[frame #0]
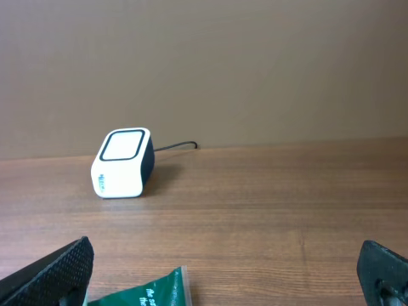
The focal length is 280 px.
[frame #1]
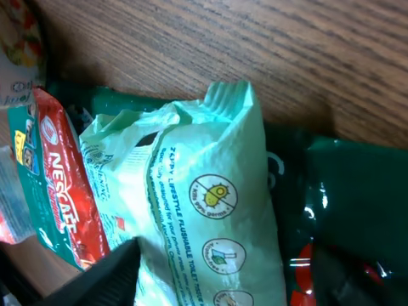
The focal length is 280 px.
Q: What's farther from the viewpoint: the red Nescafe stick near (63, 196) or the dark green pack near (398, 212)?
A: the red Nescafe stick
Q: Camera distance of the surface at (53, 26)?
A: approximately 0.144 meters
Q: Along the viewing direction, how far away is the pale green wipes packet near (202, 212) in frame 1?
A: approximately 0.073 meters
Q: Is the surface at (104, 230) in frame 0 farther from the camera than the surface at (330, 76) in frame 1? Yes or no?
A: yes
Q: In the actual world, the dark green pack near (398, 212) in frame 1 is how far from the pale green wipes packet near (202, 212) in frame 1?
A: approximately 0.055 meters
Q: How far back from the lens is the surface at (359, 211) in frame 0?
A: approximately 0.376 meters
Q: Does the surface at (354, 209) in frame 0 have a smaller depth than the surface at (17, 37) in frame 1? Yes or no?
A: no
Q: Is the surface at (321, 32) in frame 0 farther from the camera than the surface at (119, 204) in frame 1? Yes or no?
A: yes
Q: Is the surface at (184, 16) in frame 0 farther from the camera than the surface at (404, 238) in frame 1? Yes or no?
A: yes
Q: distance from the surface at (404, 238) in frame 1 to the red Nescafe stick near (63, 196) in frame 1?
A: approximately 0.155 meters
